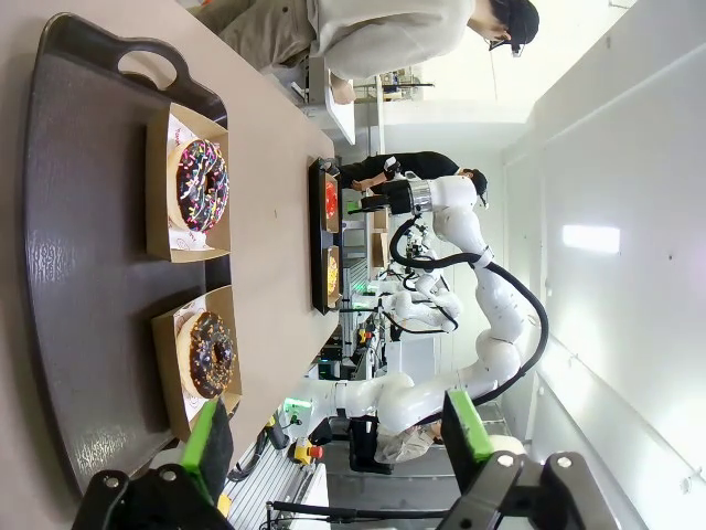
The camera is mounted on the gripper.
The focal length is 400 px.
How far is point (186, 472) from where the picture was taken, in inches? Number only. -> 3.5
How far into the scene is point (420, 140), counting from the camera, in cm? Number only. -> 444.4
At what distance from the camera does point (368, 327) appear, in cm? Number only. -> 296.9
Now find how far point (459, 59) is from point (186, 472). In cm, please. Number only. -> 469.0
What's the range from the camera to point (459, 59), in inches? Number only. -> 153.1
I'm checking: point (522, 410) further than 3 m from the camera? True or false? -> True
